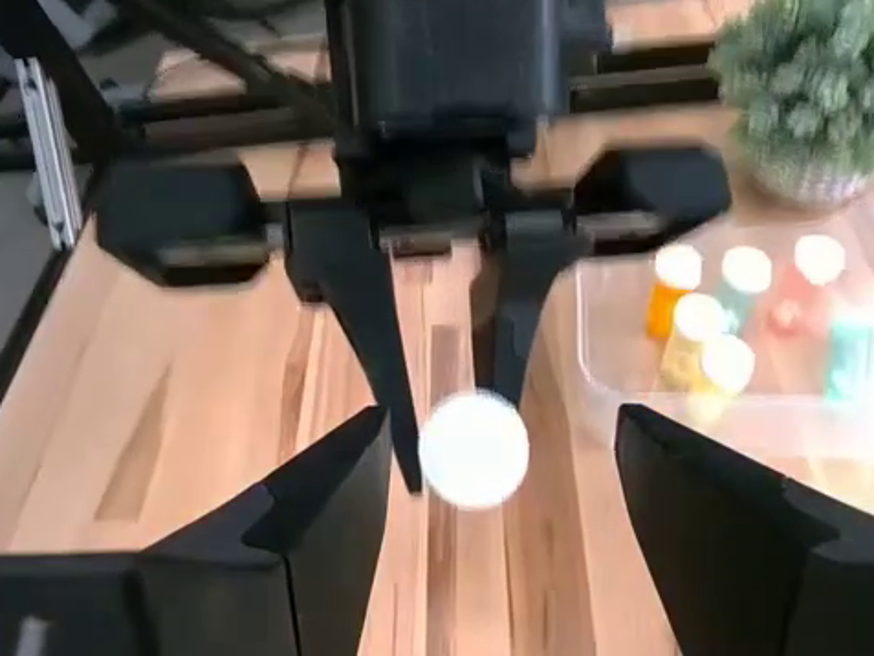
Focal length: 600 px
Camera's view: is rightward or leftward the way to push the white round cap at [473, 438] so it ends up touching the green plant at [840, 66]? rightward
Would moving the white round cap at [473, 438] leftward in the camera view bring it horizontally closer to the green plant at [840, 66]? no
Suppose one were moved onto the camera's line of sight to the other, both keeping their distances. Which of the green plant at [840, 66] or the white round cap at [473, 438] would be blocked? the green plant
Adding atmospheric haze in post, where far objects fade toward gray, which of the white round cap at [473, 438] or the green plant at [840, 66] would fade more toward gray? the green plant
